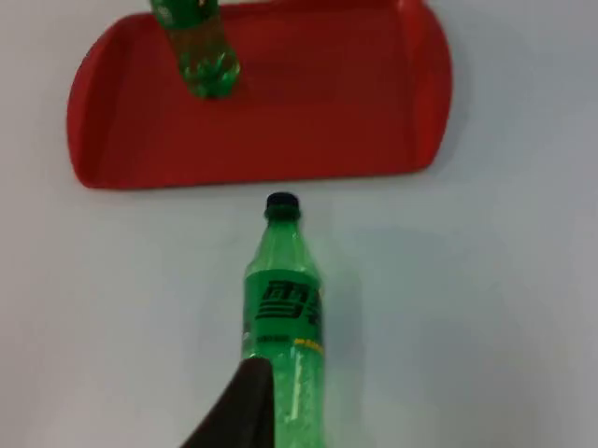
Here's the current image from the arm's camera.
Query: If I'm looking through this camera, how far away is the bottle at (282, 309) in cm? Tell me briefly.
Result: The depth of the bottle at (282, 309) is 40.3 cm.
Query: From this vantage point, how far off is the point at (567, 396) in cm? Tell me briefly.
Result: The camera depth at the point at (567, 396) is 40.0 cm.
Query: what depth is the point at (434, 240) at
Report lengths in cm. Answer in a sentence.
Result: The point at (434, 240) appears at a camera distance of 48.0 cm.
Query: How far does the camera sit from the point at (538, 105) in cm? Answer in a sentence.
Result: The range from the camera to the point at (538, 105) is 54.2 cm.
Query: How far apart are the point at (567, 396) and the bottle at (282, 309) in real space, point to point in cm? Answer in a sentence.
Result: Measured in 3D, the distance from the point at (567, 396) to the bottle at (282, 309) is 20.7 cm.
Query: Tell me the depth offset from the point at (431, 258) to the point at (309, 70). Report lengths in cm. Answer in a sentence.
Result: The point at (309, 70) is more remote from the camera than the point at (431, 258) by 13.6 cm.
